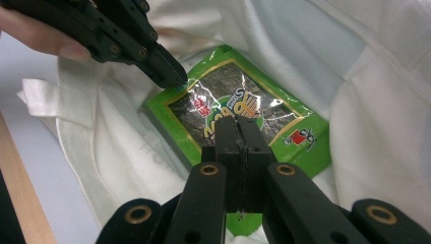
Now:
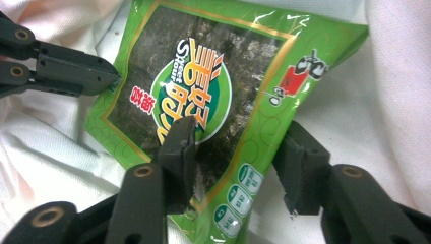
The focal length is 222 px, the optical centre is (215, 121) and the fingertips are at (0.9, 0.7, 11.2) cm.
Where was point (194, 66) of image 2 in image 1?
[243, 105]
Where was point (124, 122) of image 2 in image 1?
[181, 113]
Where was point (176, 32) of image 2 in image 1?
[237, 82]
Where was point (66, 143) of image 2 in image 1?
[133, 112]
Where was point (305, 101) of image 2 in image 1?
[302, 149]
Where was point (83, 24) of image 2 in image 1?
[178, 51]
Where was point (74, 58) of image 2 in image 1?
[171, 61]
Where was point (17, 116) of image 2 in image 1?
[110, 82]
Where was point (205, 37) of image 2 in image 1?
[256, 94]
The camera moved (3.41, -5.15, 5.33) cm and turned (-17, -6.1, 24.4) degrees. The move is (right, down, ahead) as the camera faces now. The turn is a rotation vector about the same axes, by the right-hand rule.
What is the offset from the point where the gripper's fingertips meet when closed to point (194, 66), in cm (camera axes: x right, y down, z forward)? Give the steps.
Match in image 1: (243, 105)
Lens distortion: small
With the camera's turn undone = (243, 105) rotated by (17, 6.1, -24.4) degrees = (245, 19)
Disparity in x = 245 - 194 = 51 px
Pixels from centre = 245 - 215 = 30 px
Depth = (focal length * move right - pixels from centre * move ahead) / disparity = (222 * 3.41 - 30 * 5.33) / 51 = (757.02 - 159.9) / 51 = 597.12 / 51 = 11.7 cm
Right of the camera = (x - centre x) * depth / focal length = (194 - 215) * 11.7 / 222 = -1.1 cm
Down from the camera = (y - centre y) * depth / focal length = (66 - 121) * 11.7 / 222 = -2.9 cm
Offset = (right, down, depth) - fingertips = (-1.1, -2.9, 11.7) - (0.9, 0.7, 11.2) = (-2.0, -3.6, 0.5) cm
Between the fingers? no
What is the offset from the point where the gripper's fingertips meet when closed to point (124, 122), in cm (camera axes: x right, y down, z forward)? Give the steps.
Match in image 1: (181, 113)
Lens distortion: small
With the camera's turn undone = (181, 113) rotated by (17, 6.1, -24.4) degrees = (189, 58)
Disparity in x = 189 - 124 = 65 px
Pixels from centre = 189 - 215 = -26 px
Depth = (focal length * move right - pixels from centre * move ahead) / disparity = (222 * 3.41 - (-26) * 5.33) / 65 = (757.02 - (-138.58)) / 65 = 895.6 / 65 = 13.8 cm
Right of the camera = (x - centre x) * depth / focal length = (124 - 215) * 13.8 / 222 = -5.7 cm
Down from the camera = (y - centre y) * depth / focal length = (122 - 121) * 13.8 / 222 = 0.1 cm
Offset = (right, down, depth) - fingertips = (-5.7, 0.1, 13.8) - (0.9, 0.7, 11.2) = (-6.6, -0.6, 2.6) cm
Between the fingers? no
